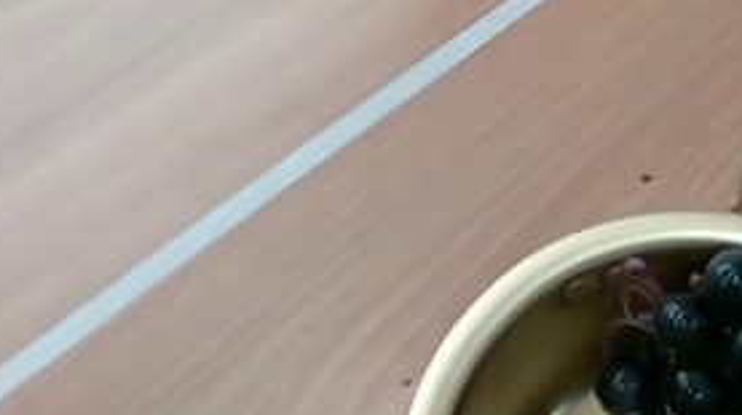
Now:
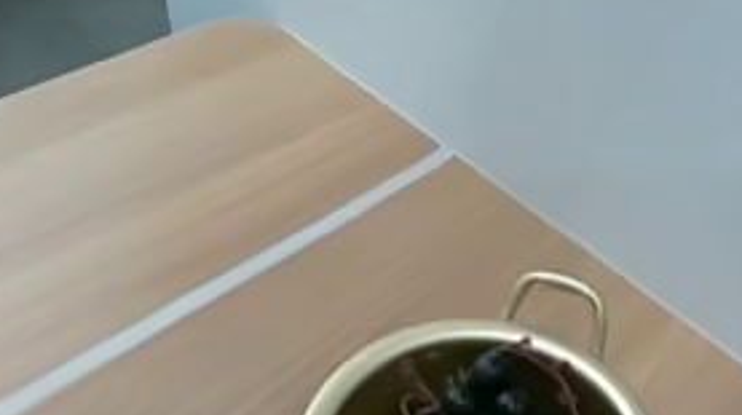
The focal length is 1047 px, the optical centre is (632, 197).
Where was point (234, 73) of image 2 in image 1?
out of view
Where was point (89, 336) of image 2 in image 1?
[187, 206]
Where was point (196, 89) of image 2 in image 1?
out of view
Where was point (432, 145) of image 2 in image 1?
out of view
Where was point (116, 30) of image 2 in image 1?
out of view
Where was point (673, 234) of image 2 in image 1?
out of view
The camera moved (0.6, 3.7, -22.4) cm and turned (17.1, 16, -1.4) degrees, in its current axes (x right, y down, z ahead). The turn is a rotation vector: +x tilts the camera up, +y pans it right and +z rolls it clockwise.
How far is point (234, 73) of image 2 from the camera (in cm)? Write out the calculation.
In image 1: out of view, so can't triangulate
Depth ≈ 74.5 cm
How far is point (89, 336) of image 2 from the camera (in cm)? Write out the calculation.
In image 1: (187, 206)
Lens distortion: small
With the camera's turn undone = (187, 206) rotated by (-17.1, -16, 1.4) degrees = (-261, 547)
Shift in x = -261 − 89 = -350 px
Pixels from centre = -261 − 632 = -893 px
Depth = (focal length × move right − pixels from centre × move ahead) / shift = (1047 × 0.6 − (-893) × (-22.4)) / (-350) = (628.2 − 20003.2) / (-350) = -19375 / (-350) = 55.4 cm
